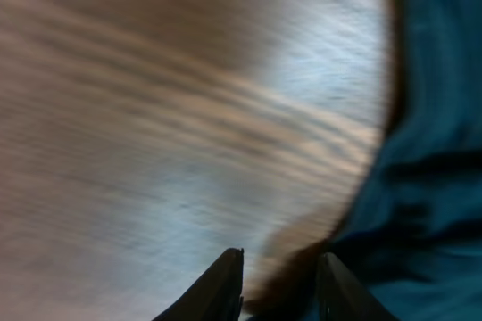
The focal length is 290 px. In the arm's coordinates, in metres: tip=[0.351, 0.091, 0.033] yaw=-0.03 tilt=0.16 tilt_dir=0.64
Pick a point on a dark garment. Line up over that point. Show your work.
Dark garment: at (451, 243)
Spot straight below the gripper: (268, 202)
Offset right in the image: about 0.097 m
Offset up in the image: about -0.029 m
Image right, in the arm's axes = (cos(yaw), sin(yaw)) = (cos(-0.03), sin(-0.03)) = (1.000, -0.030)
Image up, in the arm's axes = (-sin(yaw), cos(yaw)) = (0.030, 1.000)
Move = offset right * image right + offset up * image up = 0.097 * (1.000, -0.030) + (-0.029) * (0.030, 1.000) = (0.096, -0.032) m
Target = tip + move = (0.351, 0.091) + (0.096, -0.032) = (0.447, 0.059) m
Length of the move = sqrt(0.096^2 + (-0.032)^2) = 0.101 m
Lined up before the move (within 0.02 m)? 0.101 >= 0.02, so no
